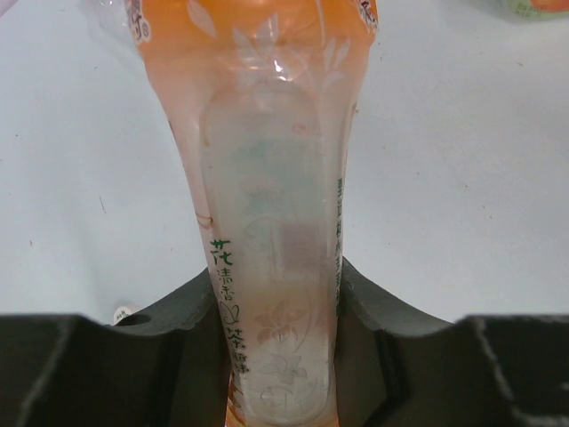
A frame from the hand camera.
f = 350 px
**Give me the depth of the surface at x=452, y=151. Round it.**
Somewhere near 31 centimeters.

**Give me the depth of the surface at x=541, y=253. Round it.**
Somewhere near 28 centimeters.

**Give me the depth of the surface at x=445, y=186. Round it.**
Somewhere near 31 centimeters.

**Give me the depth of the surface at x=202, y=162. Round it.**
Somewhere near 8 centimeters.

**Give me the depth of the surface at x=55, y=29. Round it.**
Somewhere near 51 centimeters.

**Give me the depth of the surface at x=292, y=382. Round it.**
Somewhere near 10 centimeters.

